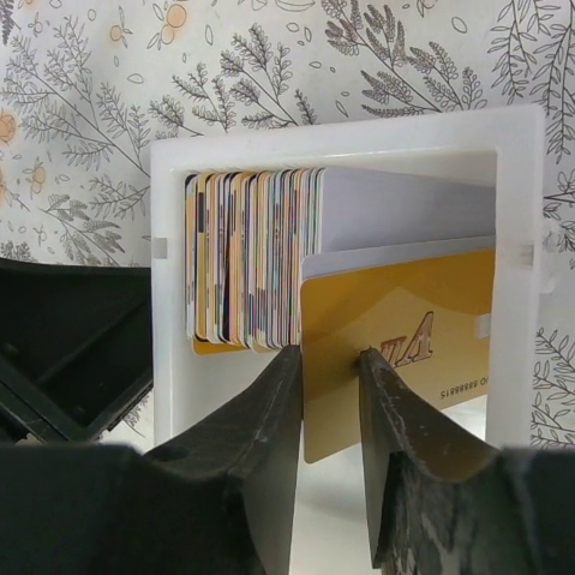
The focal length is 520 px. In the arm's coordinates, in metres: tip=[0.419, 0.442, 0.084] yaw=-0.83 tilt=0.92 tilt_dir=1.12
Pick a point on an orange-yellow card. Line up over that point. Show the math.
Orange-yellow card: at (408, 310)
Where the gripper would land: (331, 356)
Offset right in the picture ≈ 0.018 m
Offset up in the picture ≈ 0.014 m
Picture right, in the arm's axes = (cos(yaw), sin(yaw)) = (cos(-0.83), sin(-0.83)) = (0.675, -0.738)
Picture up, in the arm's axes = (-sin(yaw), cos(yaw)) = (0.738, 0.675)
Move = offset right * picture right + offset up * picture up = 0.018 * (0.675, -0.738) + 0.014 * (0.738, 0.675) = (0.022, -0.004) m
New position = tip + move = (0.419, 0.442) + (0.022, -0.004) = (0.441, 0.438) m
Distance to move = sqrt(0.022^2 + (-0.004)^2) = 0.022 m
Lined up before moving (within 0.02 m)? 0.022 >= 0.02, so no
